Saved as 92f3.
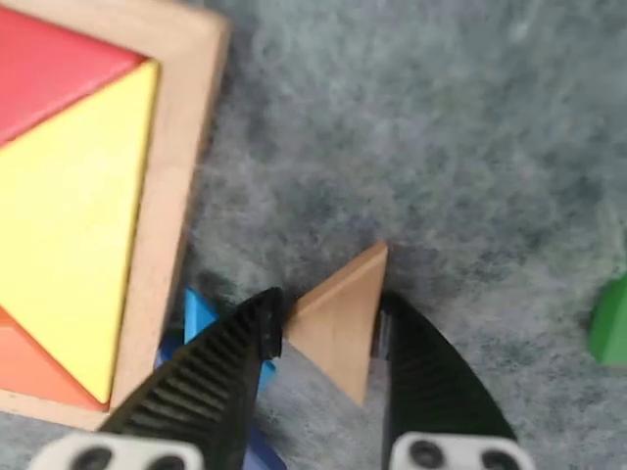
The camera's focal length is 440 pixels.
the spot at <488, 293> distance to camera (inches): 4.6
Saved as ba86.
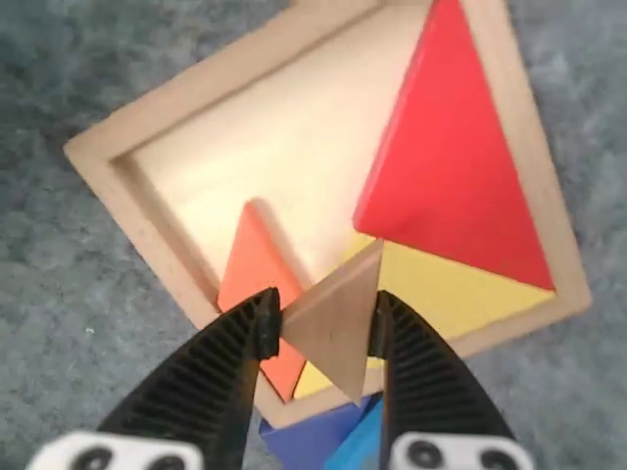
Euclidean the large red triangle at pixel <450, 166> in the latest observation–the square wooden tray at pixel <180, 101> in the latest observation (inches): 3.1
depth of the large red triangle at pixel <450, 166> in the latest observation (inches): 5.1
